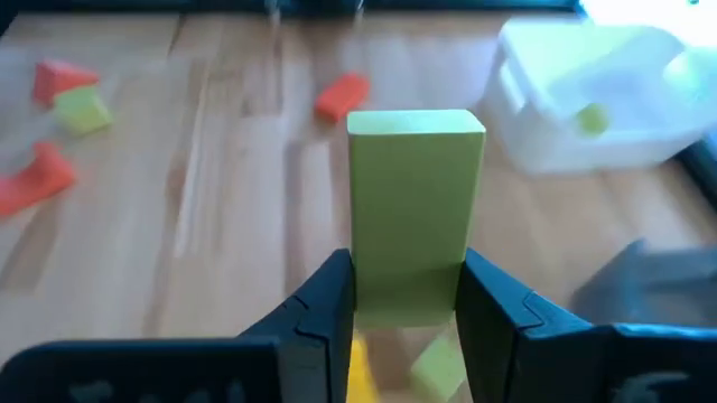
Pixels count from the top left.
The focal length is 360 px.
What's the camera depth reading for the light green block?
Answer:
~3.3 in
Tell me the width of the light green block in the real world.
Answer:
~1.1 in
